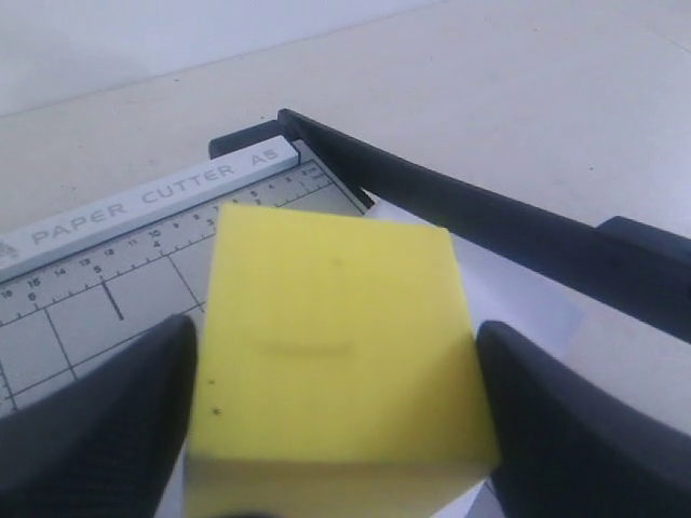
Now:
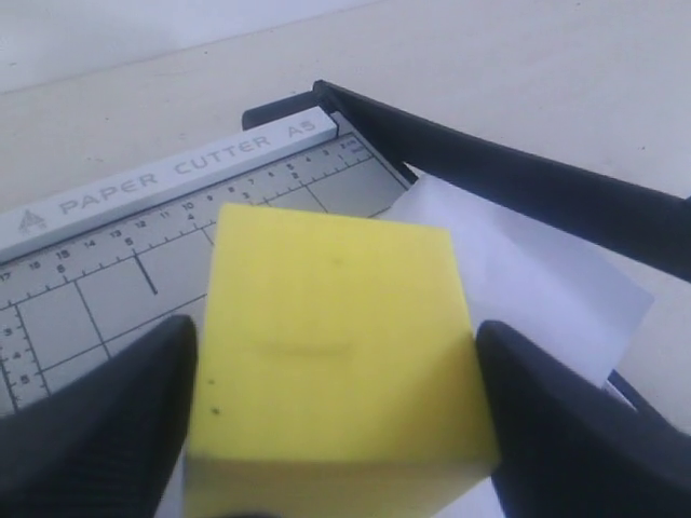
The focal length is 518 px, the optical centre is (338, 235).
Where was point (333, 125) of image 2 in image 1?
[295, 153]
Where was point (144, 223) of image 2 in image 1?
[112, 251]
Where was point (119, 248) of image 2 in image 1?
[88, 276]
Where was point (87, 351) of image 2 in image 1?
[56, 375]
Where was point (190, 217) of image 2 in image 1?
[156, 244]
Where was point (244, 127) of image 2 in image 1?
[210, 156]
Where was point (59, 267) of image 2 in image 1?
[31, 295]
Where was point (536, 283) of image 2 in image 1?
[479, 302]
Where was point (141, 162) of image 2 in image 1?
[113, 189]
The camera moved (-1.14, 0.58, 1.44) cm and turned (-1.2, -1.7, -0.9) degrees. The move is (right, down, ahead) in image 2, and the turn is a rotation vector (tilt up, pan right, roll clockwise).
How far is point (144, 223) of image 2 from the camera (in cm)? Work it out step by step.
In image 1: (112, 251)
Lens distortion: small
Corrected for the turn = (112, 251) rotated by (1.2, 1.7, 0.9) degrees = (130, 237)
Shift in x = 130 - 144 = -14 px
Pixels from centre = 130 - 338 = -208 px
Depth = (focal length · move right - pixels from centre · move ahead) / shift = (518 · (-1.14) - (-208) · 1.44) / (-14) = (-590.52 - (-299.52)) / (-14) = -291 / (-14) = 20.8 cm
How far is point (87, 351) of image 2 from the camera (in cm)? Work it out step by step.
In image 1: (56, 375)
Lens distortion: small
Corrected for the turn = (56, 375) rotated by (1.2, 1.7, 0.9) degrees = (75, 357)
Shift in x = 75 - 87 = -12 px
Pixels from centre = 75 - 338 = -263 px
Depth = (focal length · move right - pixels from centre · move ahead) / shift = (518 · (-1.14) - (-263) · 1.44) / (-12) = (-590.52 - (-378.72)) / (-12) = -211.8 / (-12) = 17.7 cm
